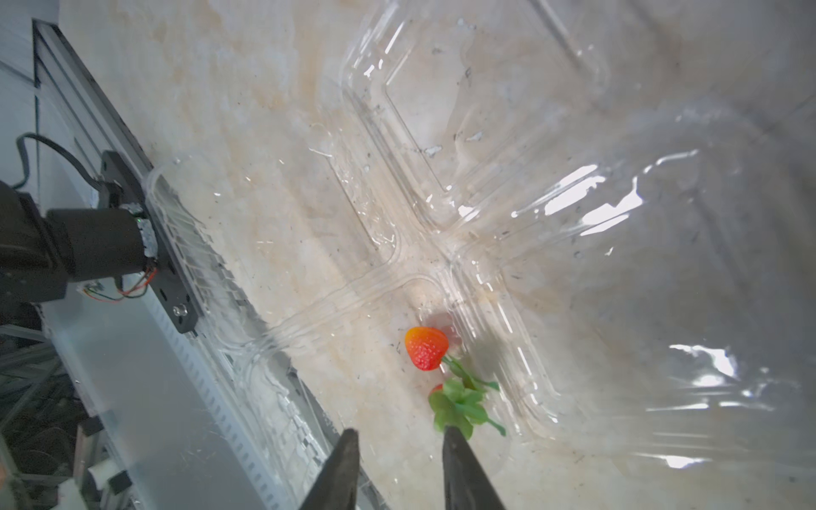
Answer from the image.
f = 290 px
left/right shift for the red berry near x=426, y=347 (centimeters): right 1.1
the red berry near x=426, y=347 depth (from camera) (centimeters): 14.8
